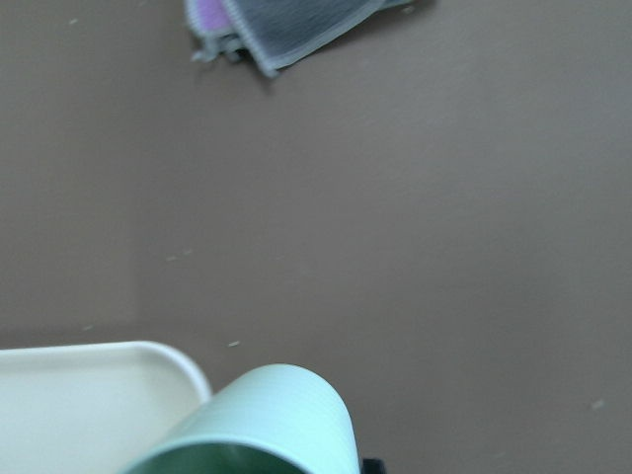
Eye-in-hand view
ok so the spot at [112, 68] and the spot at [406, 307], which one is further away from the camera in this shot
the spot at [112, 68]
